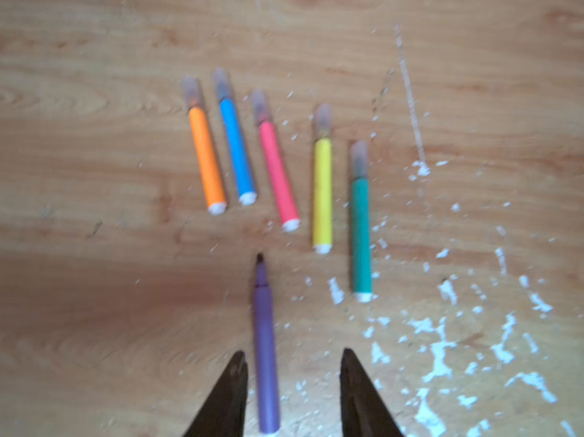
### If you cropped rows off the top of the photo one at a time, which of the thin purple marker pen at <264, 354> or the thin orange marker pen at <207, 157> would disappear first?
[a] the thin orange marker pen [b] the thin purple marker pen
a

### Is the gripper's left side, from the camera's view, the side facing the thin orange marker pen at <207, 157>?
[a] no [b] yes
b

